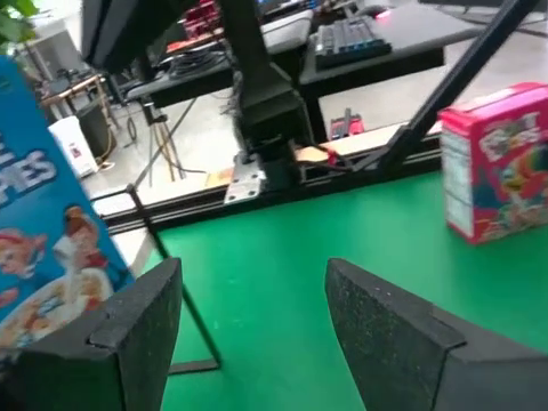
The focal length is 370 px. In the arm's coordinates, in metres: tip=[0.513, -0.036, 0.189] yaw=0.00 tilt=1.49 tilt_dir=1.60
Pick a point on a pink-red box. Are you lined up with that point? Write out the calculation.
Pink-red box: at (500, 129)
Going straight down, the gripper lands: below the image
Gap right in the image: about 0.195 m
Gap up in the image: about 0.194 m
Image right, in the arm's axes = (cos(yaw), sin(yaw)) = (cos(0.00), sin(0.00)) = (1.000, 0.000)
Image up, in the arm's axes = (-sin(yaw), cos(yaw)) = (0.000, 1.000)
Move = gap right * image right + gap up * image up = 0.195 * (1.000, 0.000) + 0.194 * (0.000, 1.000) = (0.195, 0.194) m
Target = tip + move = (0.513, -0.036) + (0.195, 0.194) = (0.708, 0.158) m
Distance to move = sqrt(0.195^2 + 0.194^2) = 0.275 m
Lined up (within 0.02 m)? 0.275 >= 0.02, so no
